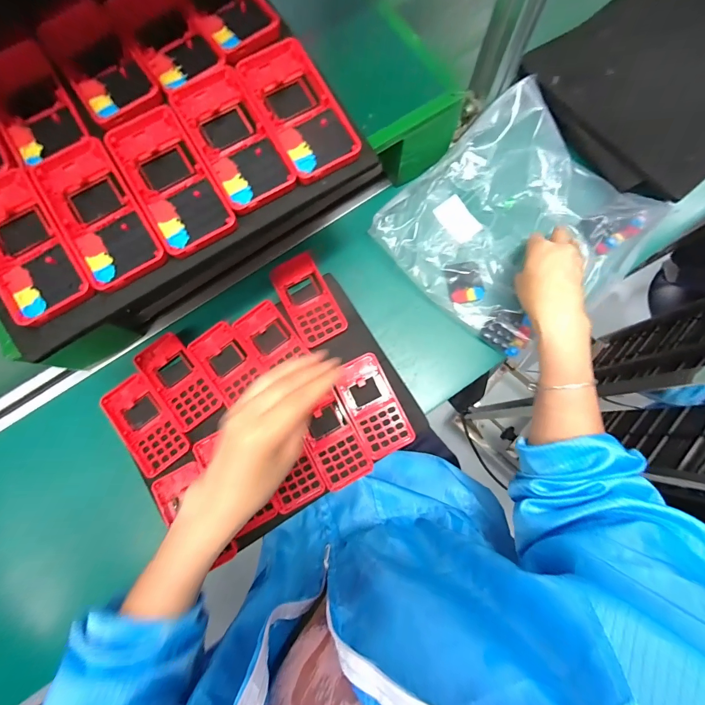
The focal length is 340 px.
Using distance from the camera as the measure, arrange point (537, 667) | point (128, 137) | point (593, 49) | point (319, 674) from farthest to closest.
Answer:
point (593, 49)
point (128, 137)
point (319, 674)
point (537, 667)

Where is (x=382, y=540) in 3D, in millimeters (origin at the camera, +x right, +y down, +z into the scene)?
(36, 220, 404)

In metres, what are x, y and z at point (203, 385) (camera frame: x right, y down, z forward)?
(-0.193, 0.043, 0.447)

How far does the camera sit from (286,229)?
49.2cm

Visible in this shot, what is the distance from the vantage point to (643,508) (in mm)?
306

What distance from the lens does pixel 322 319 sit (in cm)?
45.7

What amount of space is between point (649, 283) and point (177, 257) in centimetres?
162.3

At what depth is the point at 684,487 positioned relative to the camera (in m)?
0.46

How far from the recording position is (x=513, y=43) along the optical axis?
1.352ft

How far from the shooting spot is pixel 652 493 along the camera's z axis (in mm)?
342

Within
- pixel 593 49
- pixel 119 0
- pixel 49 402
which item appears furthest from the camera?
pixel 593 49

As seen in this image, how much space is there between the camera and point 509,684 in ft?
0.67

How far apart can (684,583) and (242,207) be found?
429mm

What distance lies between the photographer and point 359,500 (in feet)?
1.55

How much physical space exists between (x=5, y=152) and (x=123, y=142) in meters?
0.10

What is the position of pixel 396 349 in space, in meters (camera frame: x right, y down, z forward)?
(0.061, -0.003, 0.473)

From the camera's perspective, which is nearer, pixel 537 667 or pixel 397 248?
pixel 537 667

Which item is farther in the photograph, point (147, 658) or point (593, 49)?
point (593, 49)

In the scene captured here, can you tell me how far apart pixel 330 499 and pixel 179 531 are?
25.3 centimetres

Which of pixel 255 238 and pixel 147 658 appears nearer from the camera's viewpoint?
pixel 147 658

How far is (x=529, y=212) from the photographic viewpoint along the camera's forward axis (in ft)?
1.67

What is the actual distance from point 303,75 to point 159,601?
47.2 centimetres

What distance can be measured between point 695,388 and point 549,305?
0.18m
